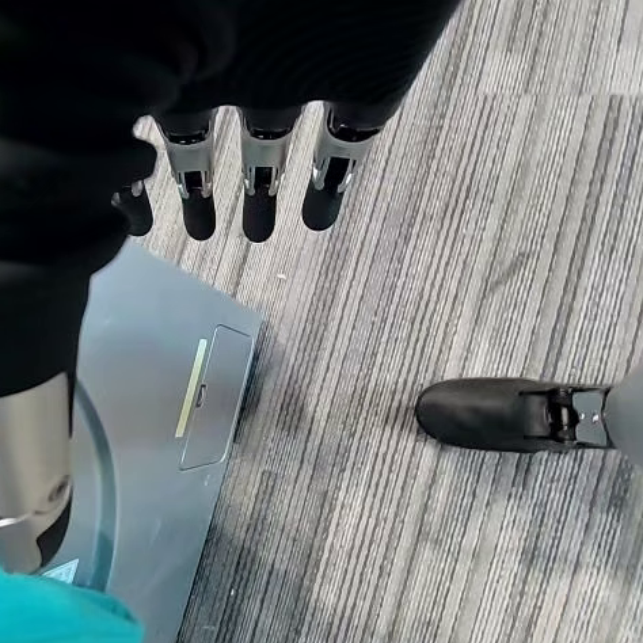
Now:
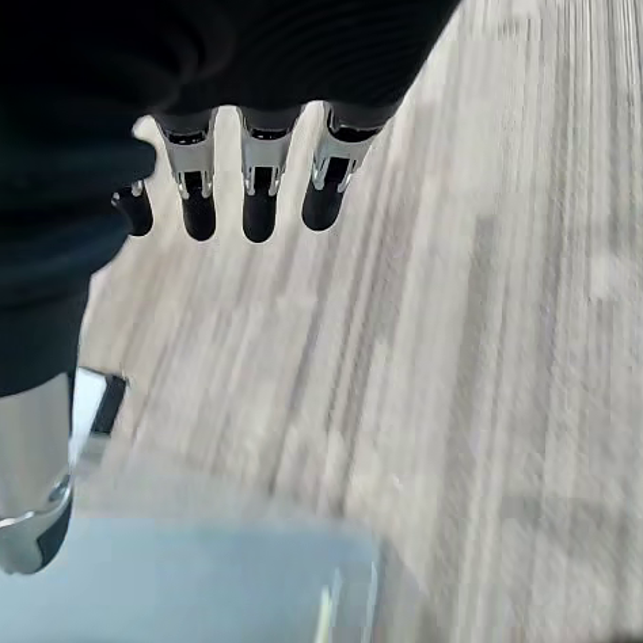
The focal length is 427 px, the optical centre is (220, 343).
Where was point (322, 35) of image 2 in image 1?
on the gripper
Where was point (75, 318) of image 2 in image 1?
on the gripper
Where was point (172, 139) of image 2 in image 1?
on the gripper
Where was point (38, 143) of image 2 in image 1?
on the gripper
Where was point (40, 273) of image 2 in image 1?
on the gripper
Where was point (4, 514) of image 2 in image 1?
on the gripper
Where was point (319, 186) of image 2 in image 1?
on the gripper
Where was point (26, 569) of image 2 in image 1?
on the gripper
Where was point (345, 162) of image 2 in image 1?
on the gripper
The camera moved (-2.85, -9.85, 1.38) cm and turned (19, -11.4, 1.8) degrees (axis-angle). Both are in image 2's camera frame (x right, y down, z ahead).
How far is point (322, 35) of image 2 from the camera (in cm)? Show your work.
In image 1: it moves with the camera, so can't triangulate
Estimated depth ≈ 6.3 cm
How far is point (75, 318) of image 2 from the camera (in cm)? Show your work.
In image 1: it moves with the camera, so can't triangulate
Estimated depth ≈ 6.2 cm
